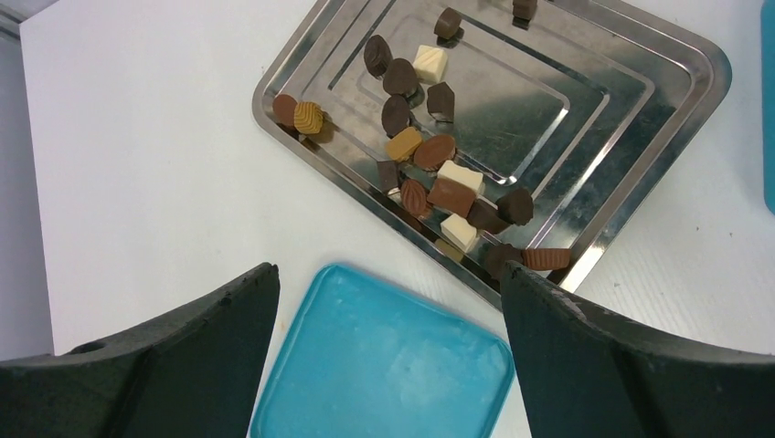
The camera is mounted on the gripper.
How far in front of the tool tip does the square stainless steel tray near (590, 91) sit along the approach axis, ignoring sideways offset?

20.2 cm

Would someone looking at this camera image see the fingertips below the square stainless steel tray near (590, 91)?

yes

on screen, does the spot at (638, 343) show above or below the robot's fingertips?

below

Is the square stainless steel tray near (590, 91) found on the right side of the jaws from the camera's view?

yes

